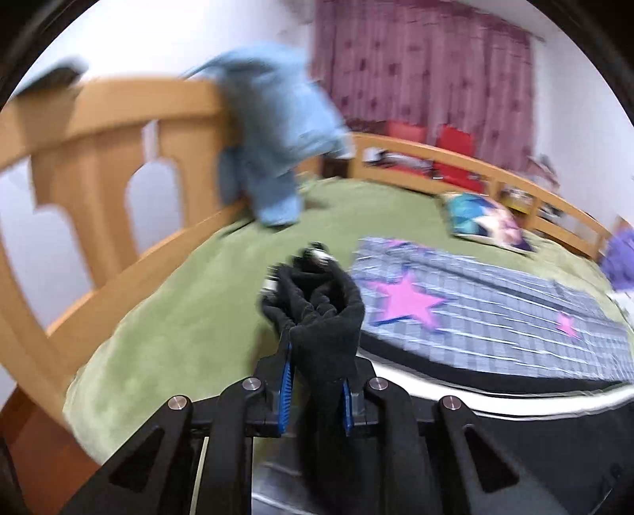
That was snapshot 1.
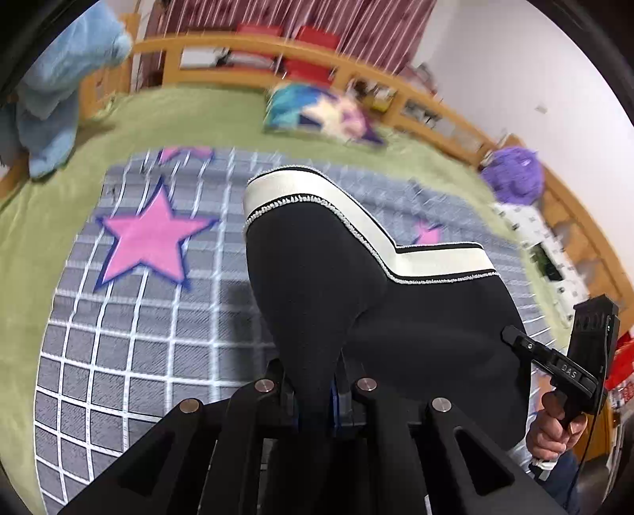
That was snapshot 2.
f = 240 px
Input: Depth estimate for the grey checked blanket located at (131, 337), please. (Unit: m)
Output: 0.188 m
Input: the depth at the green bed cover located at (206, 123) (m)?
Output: 0.507 m
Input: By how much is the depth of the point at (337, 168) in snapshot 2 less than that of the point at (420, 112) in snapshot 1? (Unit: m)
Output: 1.281 m
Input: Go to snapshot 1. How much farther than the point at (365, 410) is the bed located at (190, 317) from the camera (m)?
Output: 0.285 m
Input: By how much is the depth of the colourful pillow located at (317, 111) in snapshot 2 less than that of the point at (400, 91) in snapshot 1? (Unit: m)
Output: 1.164 m
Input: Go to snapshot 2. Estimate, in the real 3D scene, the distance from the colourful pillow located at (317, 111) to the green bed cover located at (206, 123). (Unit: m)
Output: 0.304 m
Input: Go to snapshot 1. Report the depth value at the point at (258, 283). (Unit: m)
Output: 0.450 m
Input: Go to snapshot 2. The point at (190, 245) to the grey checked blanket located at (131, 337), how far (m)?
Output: 0.135 m
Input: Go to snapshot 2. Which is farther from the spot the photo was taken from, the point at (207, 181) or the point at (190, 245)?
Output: The point at (207, 181)
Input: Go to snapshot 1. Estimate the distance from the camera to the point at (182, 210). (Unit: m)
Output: 0.473 m
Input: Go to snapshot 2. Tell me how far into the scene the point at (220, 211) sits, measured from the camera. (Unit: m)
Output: 0.324 m
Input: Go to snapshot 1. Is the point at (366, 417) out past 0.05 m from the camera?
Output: Yep
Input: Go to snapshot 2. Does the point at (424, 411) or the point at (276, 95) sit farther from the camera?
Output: The point at (276, 95)
